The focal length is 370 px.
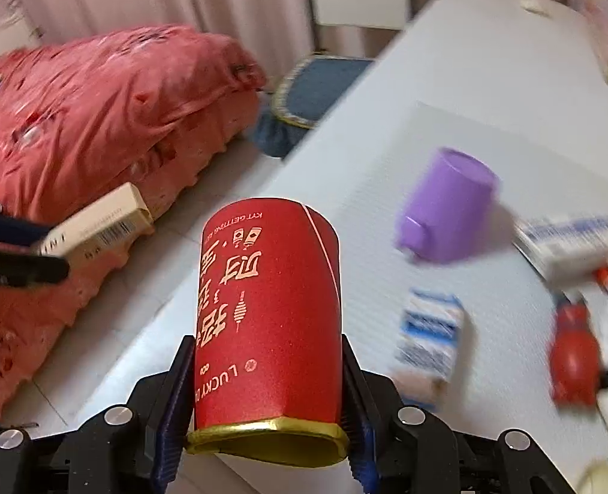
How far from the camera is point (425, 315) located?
22.9 cm

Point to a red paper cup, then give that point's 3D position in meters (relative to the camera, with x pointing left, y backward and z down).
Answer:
[270,321], at (0.008, -0.086, 0.018)

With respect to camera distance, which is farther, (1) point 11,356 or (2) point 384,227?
(1) point 11,356

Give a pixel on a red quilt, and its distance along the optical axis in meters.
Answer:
[81,118], 0.910 meters

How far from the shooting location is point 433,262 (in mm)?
280

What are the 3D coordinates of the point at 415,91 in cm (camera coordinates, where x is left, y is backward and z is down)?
(-14.8, -43.1, -19.8)

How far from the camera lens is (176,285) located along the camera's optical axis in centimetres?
116.5

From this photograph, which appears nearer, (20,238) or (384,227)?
(20,238)

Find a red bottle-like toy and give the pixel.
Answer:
[574, 363]

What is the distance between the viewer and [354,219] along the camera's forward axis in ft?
1.035

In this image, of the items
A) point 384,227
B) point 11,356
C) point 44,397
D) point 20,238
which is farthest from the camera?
point 44,397

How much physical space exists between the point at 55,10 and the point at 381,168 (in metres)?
2.909

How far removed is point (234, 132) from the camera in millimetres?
1460

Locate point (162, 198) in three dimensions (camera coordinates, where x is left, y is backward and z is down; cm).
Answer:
(50.4, -124.9, -17.8)

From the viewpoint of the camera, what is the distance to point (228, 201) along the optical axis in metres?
1.368

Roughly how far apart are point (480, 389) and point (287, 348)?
19.6 centimetres

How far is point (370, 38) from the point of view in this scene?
1257 mm

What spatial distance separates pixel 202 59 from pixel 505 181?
3.810 ft

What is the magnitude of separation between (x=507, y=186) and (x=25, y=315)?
122.1 cm

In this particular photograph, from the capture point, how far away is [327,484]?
0.194 meters
